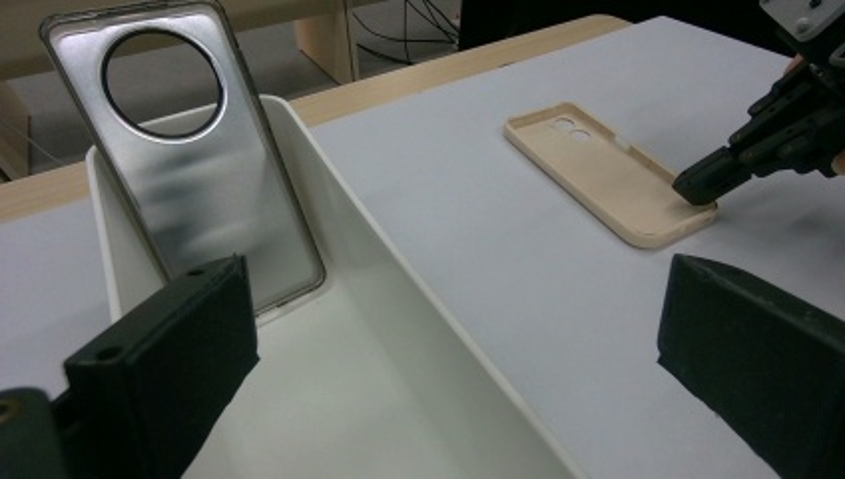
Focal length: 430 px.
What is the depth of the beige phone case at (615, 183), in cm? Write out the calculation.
Actual span ≈ 17.2 cm
Edge pixels: (520, 116), (688, 234)
Span in the image = sqrt((688 - 520)^2 + (234 - 116)^2) = 205 px
Depth = focal length * actual span / span in the image = 430 * 17.2 / 205 = 36.1 cm
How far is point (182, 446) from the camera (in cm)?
6.9
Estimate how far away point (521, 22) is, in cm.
143.1
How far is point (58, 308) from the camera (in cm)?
25.8
